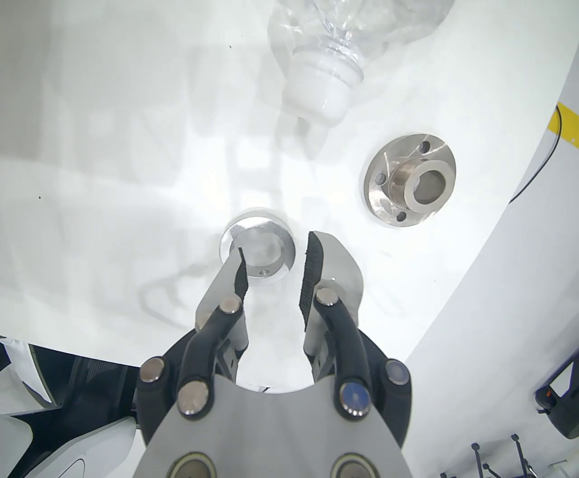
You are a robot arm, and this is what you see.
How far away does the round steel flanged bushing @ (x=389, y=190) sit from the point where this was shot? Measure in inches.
The camera is 5.3 inches from the round steel flanged bushing @ (x=389, y=190).
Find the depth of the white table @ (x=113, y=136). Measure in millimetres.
Close to 127 millimetres.
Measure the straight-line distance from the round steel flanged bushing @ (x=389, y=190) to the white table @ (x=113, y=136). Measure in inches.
Around 6.8 inches.
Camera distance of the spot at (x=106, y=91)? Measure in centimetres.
Close to 11.7 centimetres.
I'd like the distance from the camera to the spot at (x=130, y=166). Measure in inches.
It's 5.3 inches away.
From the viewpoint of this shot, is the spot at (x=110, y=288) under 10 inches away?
yes
